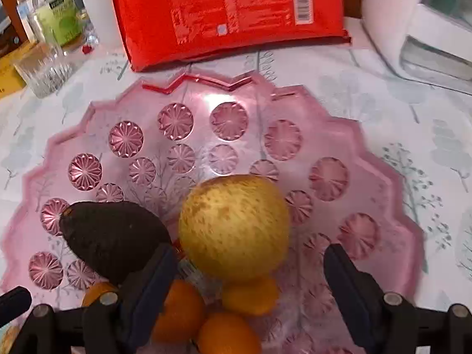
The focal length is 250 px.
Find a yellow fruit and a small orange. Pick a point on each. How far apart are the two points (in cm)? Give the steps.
Yellow fruit: pixel (233, 220), depth ~ 12.0 cm
Small orange: pixel (229, 345), depth ~ 11.7 cm
Offset in the image plane ~ 7.0 cm
Depth offset = 12.0 - 11.7 = 0.3 cm
Straight-line distance = sqrt(offset in the image plane**2 + depth offset**2) = sqrt(7.0**2 + 0.3**2) = 7.0 cm
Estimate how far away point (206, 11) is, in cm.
23.0
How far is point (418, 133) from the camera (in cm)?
23.5
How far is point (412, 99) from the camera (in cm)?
26.0
